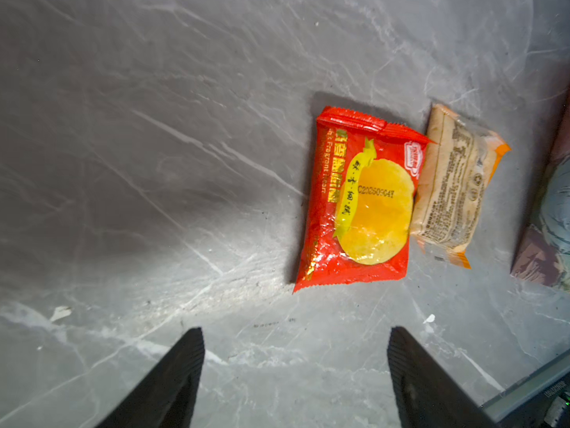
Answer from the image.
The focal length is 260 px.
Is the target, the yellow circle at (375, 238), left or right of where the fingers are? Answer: right
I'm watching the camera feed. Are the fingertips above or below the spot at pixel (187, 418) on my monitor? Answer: above
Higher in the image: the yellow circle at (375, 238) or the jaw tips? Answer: the yellow circle at (375, 238)
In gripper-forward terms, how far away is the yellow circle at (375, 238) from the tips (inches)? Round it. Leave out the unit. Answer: 3
